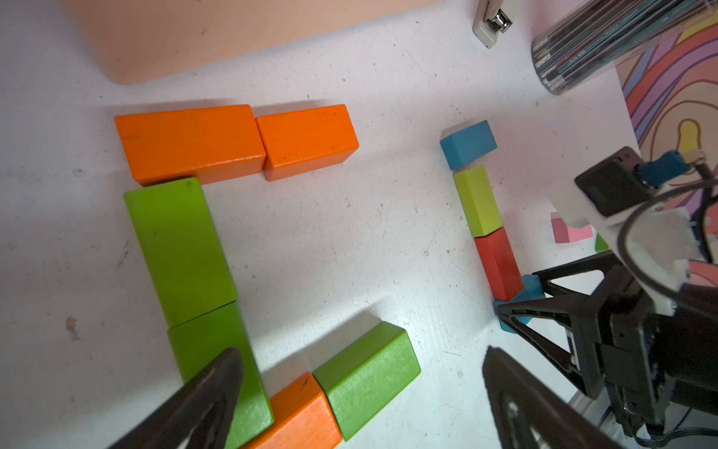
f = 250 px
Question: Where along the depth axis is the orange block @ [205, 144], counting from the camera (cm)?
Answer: 12.4 centimetres

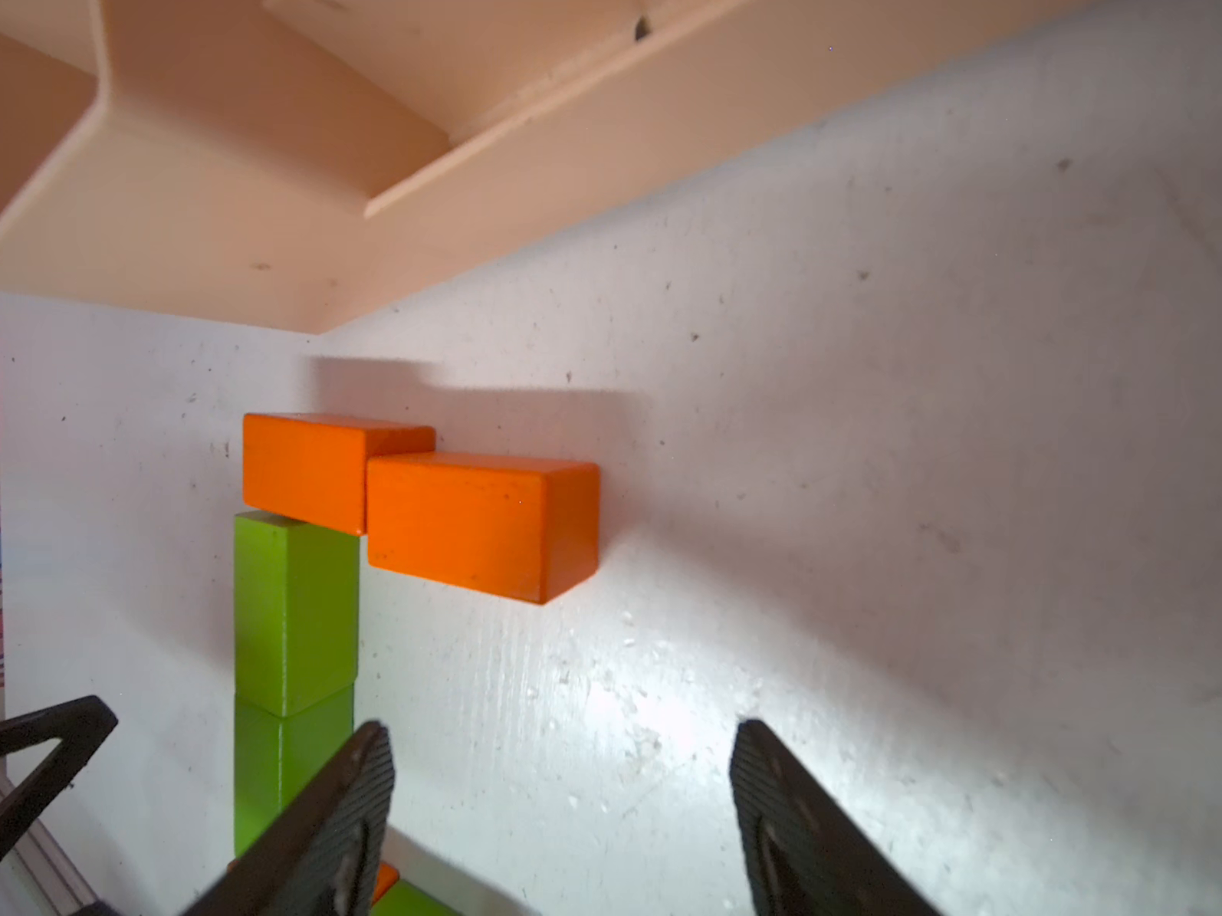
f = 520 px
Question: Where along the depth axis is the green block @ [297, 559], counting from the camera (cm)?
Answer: 17.2 centimetres

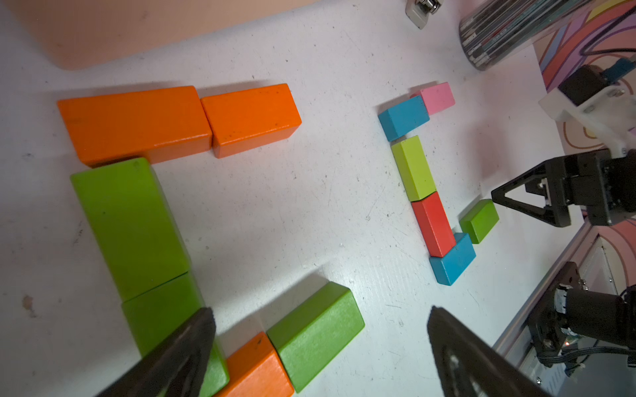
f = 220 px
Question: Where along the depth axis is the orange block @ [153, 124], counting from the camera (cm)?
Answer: 11.5 centimetres

